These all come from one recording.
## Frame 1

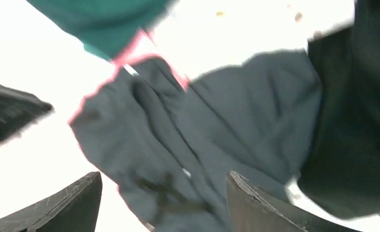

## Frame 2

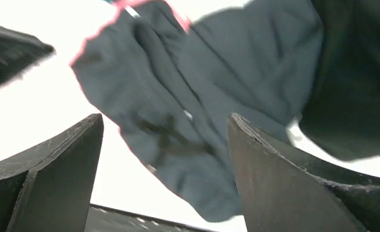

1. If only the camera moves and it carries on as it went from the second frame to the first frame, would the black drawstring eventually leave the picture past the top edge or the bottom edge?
The bottom edge
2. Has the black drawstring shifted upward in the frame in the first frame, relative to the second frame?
No
